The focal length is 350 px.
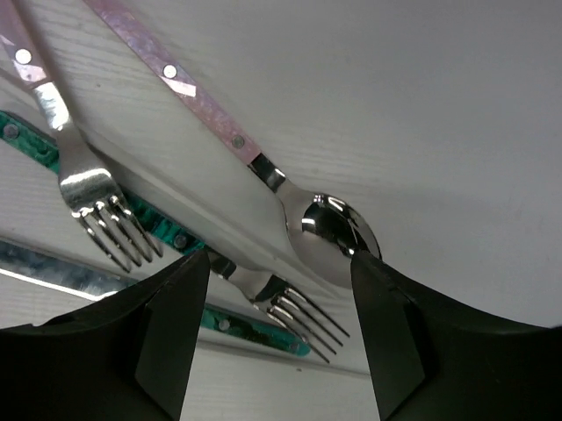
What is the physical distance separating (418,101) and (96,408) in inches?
8.22

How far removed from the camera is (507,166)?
226 mm

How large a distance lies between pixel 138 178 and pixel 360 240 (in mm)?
127

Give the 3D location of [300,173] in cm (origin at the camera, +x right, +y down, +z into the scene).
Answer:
(1.3, -2.1, 19.9)

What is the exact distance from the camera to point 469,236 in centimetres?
23.1

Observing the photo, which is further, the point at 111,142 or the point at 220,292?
the point at 220,292

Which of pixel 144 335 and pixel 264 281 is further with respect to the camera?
pixel 264 281

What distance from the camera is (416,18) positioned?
19.3cm

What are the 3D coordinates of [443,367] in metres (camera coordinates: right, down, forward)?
(0.031, 0.029, 0.063)

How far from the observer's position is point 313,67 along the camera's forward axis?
188 millimetres

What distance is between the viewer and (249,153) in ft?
0.621

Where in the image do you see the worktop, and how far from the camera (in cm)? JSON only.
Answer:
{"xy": [439, 105], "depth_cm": 20.7}

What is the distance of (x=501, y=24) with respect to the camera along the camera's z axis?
20.4 centimetres

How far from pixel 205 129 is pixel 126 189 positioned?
0.052m

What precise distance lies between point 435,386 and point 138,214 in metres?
0.157

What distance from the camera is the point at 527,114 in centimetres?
22.0

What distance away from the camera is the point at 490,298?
0.806 ft

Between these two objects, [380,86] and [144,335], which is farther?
[380,86]
